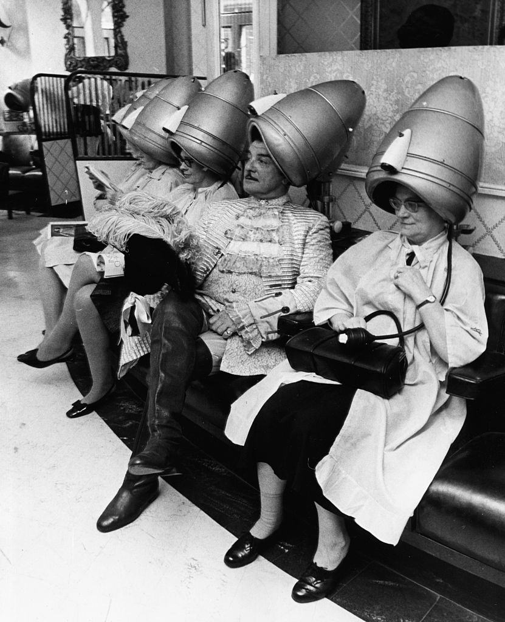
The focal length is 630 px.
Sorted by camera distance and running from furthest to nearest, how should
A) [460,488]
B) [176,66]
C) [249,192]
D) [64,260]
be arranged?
[176,66] → [64,260] → [249,192] → [460,488]

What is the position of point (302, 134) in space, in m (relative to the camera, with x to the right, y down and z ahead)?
(0.18, -0.64, 2.26)

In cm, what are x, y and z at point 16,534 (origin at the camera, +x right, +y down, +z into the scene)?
(-79, 74, 209)

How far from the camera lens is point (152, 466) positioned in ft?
6.67

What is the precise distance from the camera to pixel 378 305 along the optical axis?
1.97m

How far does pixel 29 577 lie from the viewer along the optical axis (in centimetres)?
189

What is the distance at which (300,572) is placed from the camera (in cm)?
189

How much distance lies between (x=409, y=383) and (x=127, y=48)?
6.10m

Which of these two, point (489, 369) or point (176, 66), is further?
point (176, 66)

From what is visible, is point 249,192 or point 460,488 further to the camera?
point 249,192

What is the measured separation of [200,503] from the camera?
2.26 m

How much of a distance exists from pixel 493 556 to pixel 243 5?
3363 millimetres

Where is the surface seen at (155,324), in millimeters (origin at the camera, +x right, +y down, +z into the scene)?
(-344, 48, 2223)

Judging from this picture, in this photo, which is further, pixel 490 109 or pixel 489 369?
pixel 490 109

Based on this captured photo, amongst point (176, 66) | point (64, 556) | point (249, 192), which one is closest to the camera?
point (64, 556)

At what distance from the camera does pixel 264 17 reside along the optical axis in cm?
313

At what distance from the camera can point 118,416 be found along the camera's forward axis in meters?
2.91

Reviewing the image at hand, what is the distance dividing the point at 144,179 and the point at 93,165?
2.78ft

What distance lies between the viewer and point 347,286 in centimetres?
210

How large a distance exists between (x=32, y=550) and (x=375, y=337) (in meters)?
1.28

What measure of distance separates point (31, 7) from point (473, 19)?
24.6 ft

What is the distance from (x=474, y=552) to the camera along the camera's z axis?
59.7 inches

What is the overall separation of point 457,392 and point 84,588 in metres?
1.21
